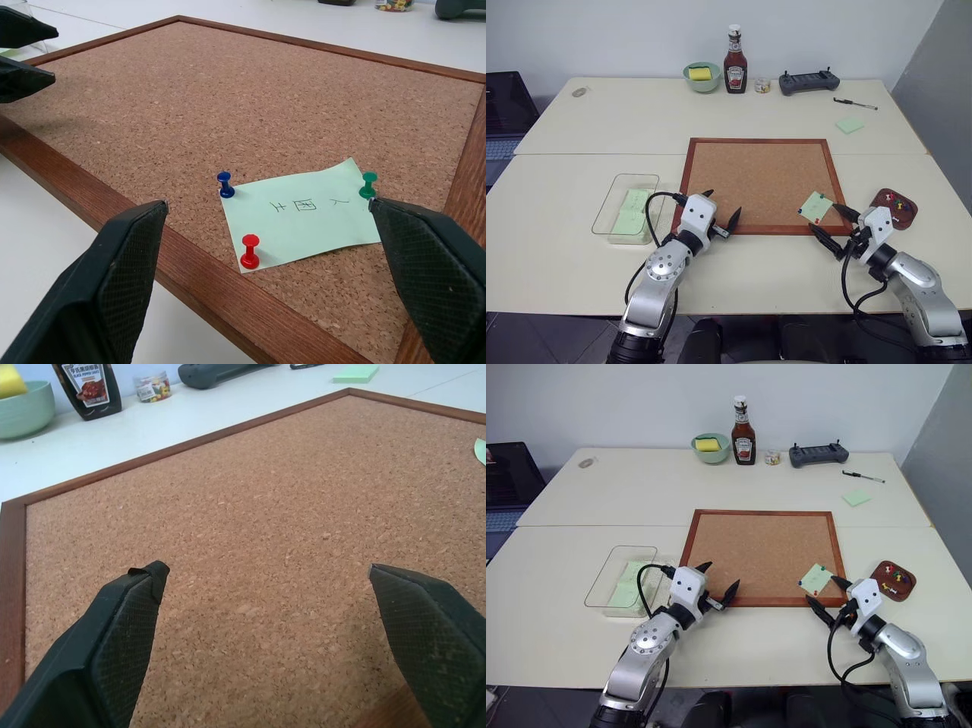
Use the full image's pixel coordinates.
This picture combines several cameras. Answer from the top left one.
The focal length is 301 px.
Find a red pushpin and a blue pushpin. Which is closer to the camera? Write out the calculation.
Red pushpin: pixel (249, 252), depth ≈ 11.8 cm
Blue pushpin: pixel (225, 183), depth ≈ 14.6 cm
Depths: 11.8 < 14.6
Closer: red pushpin
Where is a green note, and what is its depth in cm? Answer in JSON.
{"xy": [303, 212], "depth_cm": 14.0}
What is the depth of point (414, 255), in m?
0.078
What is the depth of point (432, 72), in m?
0.261
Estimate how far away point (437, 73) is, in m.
0.259
